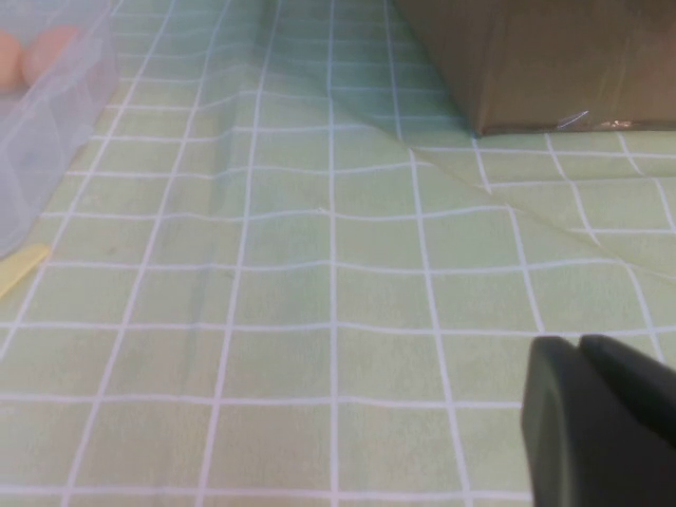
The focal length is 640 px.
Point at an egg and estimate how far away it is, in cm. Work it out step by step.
Pixel: (40, 55)
Edges: (23, 74), (68, 25)
Apparent size = √((68 - 23)² + (74 - 25)²) = 67 px
Physical size ≈ 4.1 cm
Distance from the camera = focal length · physical size / apparent size = 640 · 4.1 / 67 = 39.2 cm
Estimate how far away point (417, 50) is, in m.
0.493
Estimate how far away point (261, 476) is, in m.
0.230
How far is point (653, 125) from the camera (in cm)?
40.8
